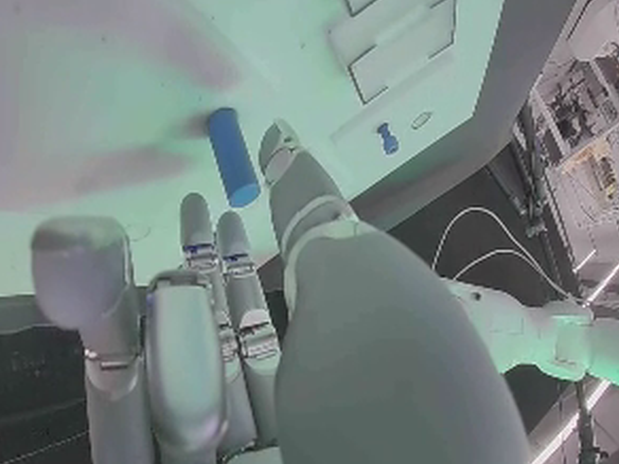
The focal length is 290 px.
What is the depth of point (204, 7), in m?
0.088
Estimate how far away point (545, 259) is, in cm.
61.8
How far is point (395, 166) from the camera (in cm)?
34.0
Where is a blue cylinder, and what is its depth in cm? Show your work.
Pixel: (236, 170)
Endpoints: (219, 112), (247, 205)
Span in the image = sqrt((247 - 219)^2 + (205 - 112)^2) = 97 px
Real span: about 4.1 cm
Distance = focal length * real span / span in the image = 290 * 4.1 / 97 = 12.3 cm
